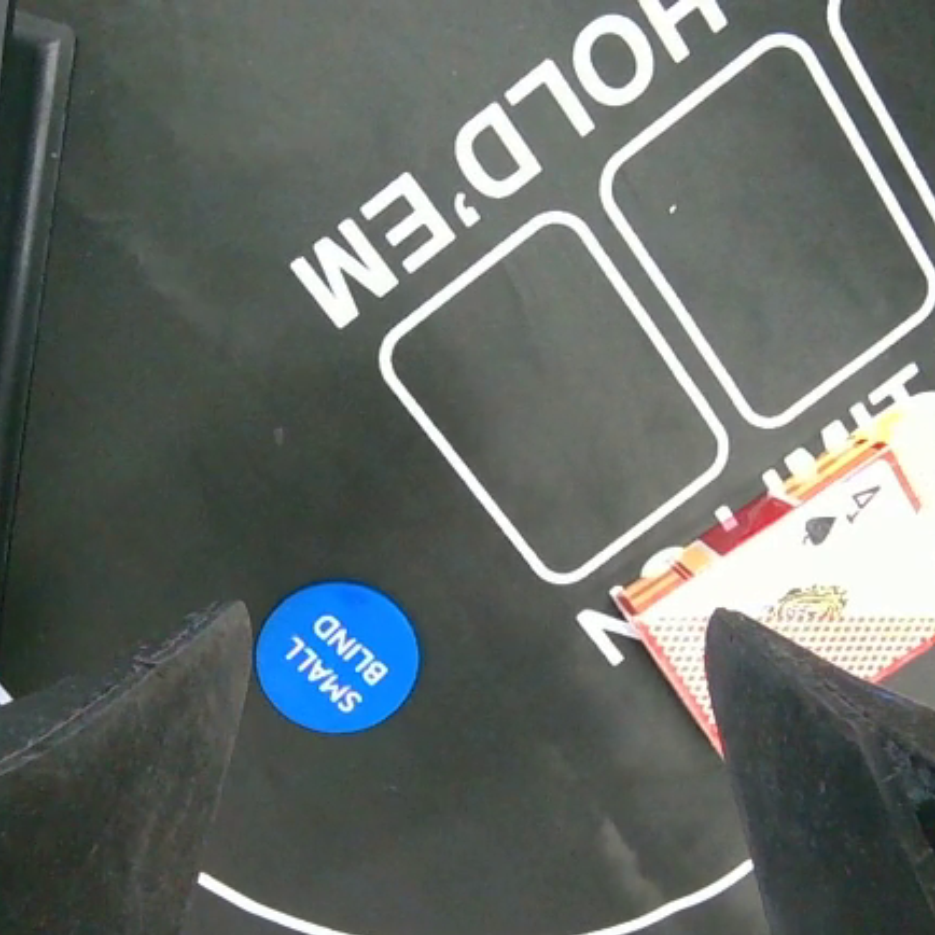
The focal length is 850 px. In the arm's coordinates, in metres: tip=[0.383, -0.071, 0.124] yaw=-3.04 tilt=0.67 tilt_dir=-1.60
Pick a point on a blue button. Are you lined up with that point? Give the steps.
Blue button: at (337, 645)
Going straight down, the gripper lands at: (440, 509)
Error right in the image ≈ -0.032 m
Error up in the image ≈ -0.042 m
Image right, in the arm's axes = (cos(yaw), sin(yaw)) = (cos(-3.04), sin(-3.04)) = (-0.995, -0.101)
Image up, in the arm's axes = (-sin(yaw), cos(yaw)) = (0.101, -0.995)
Move = error right · image right + error up · image up = -0.032 · (-0.995, -0.101) + (-0.042) · (0.101, -0.995) = (0.028, 0.045) m
New position = tip + move = (0.383, -0.071) + (0.028, 0.045) = (0.411, -0.026) m
Length of the move = √(0.028² + 0.045²) = 0.053 m
Lined up (within 0.02 m)? 0.053 ≥ 0.02, so no
